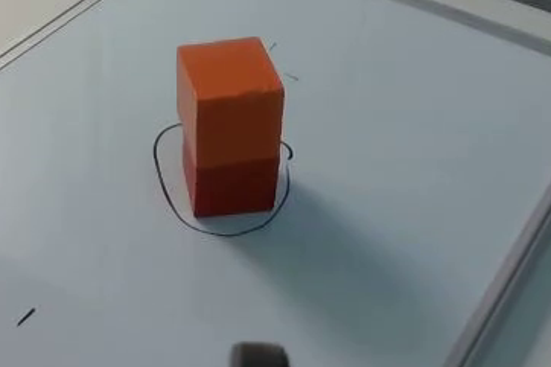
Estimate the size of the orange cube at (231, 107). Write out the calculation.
Actual size ≈ 10.5 cm
Edges: (224, 42), (243, 211)
Size in the image = √((243 - 224)² + (211 - 42)²) = 170 px
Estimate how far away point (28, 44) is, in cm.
70.4
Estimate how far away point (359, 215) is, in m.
0.57
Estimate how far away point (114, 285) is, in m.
0.53
